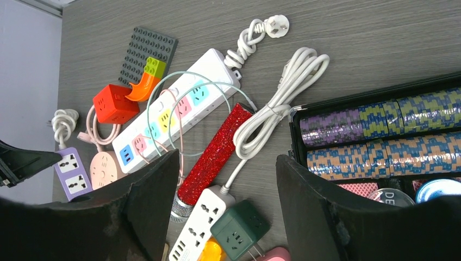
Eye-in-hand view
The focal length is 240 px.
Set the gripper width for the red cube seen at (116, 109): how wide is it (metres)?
Something like 0.070 m.
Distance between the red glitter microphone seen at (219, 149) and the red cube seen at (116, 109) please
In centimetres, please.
They're about 23.6 cm apart.
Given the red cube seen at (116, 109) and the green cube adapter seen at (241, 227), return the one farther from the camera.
The farther one is the red cube.
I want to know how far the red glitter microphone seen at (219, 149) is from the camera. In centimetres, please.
It's 36.0 cm away.
